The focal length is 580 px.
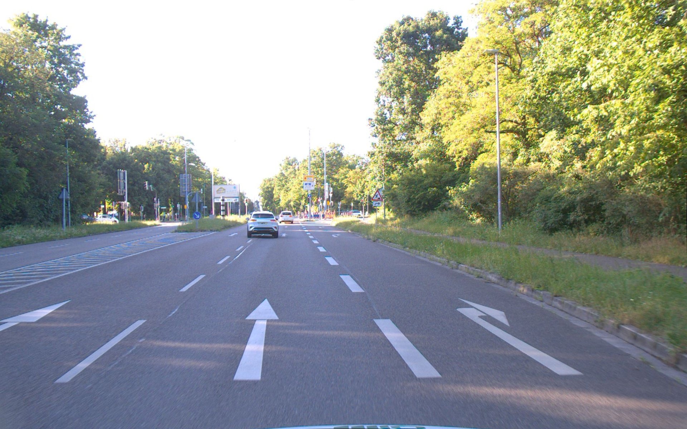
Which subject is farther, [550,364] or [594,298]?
[594,298]

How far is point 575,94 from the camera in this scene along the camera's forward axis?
18944 mm

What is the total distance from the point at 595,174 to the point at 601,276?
8072 mm

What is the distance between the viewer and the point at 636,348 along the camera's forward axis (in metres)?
6.88

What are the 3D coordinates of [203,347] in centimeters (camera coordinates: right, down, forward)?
(-167, 149, 662)

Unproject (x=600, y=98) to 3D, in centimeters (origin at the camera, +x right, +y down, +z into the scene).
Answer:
(844, -362, 1944)

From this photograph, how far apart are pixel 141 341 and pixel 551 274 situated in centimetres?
776

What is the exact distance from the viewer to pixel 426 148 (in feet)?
181

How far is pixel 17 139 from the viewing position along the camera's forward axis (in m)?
45.3

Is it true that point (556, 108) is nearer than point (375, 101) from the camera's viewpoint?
Yes

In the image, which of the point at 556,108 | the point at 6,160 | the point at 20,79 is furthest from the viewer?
the point at 20,79

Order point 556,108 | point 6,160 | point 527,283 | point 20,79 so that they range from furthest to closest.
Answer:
point 20,79
point 6,160
point 556,108
point 527,283

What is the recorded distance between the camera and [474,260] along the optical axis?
51.6ft

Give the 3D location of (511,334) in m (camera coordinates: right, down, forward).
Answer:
(2.11, 1.53, 7.49)

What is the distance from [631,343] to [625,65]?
11.3 m

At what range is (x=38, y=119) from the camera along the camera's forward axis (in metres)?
47.7

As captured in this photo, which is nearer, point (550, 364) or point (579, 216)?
point (550, 364)

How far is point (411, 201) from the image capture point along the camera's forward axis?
168ft

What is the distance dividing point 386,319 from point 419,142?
5054cm

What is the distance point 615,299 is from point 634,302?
1.43 feet

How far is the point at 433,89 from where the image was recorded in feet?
200

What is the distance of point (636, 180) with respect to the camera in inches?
672

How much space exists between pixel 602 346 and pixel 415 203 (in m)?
43.8
